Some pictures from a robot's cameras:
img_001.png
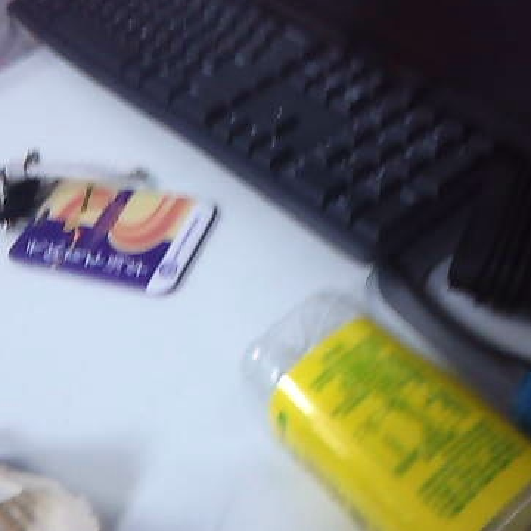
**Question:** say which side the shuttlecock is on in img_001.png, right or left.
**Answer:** Left

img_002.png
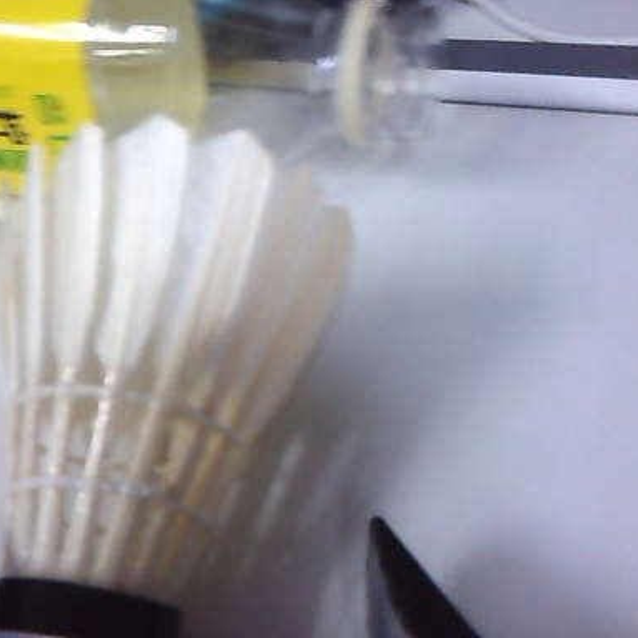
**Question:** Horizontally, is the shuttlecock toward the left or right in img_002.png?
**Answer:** Left

